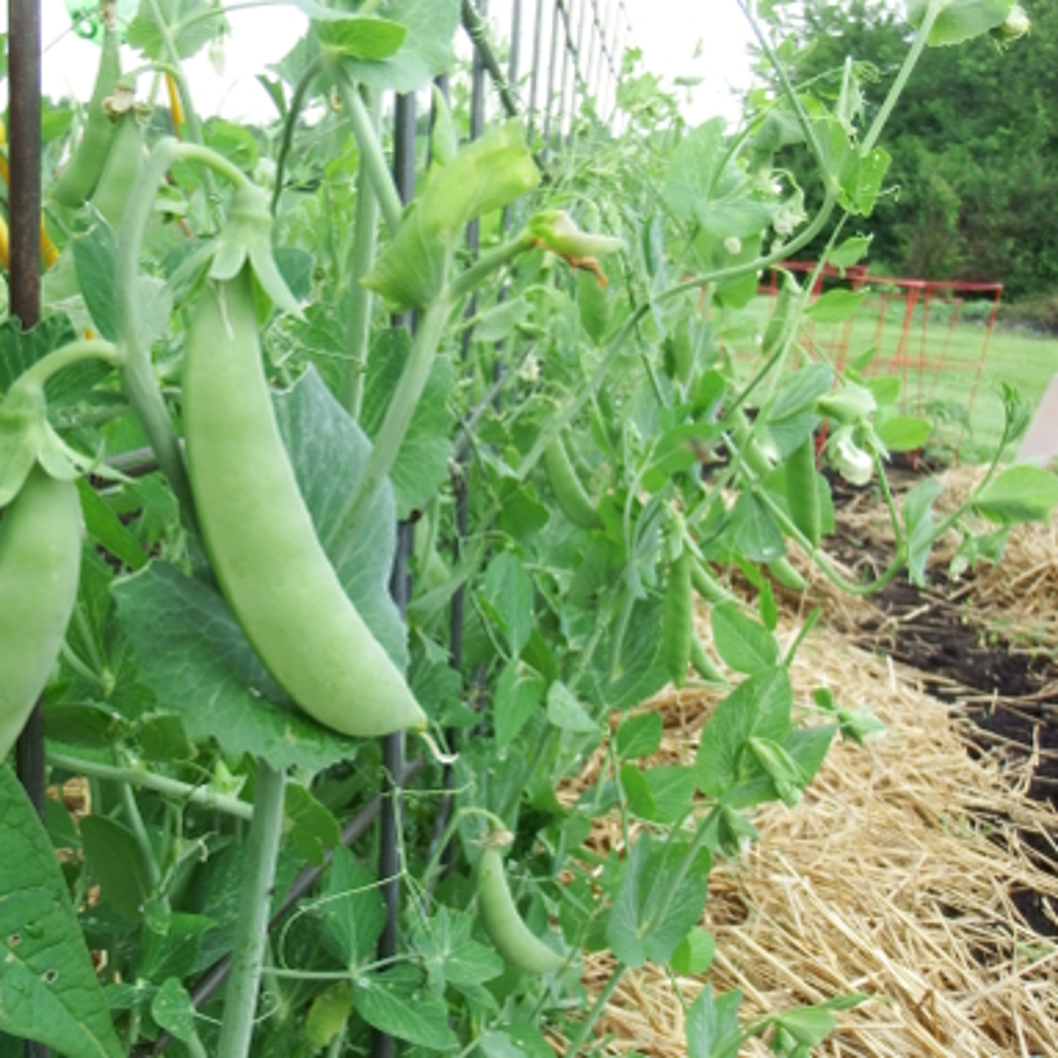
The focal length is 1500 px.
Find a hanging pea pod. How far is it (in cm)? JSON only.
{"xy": [277, 529], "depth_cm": 21.1}
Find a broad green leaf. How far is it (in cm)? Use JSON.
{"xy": [219, 645], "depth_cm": 24.6}
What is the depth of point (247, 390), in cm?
20.5
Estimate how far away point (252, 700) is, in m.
0.24
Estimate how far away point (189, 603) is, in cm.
24.3
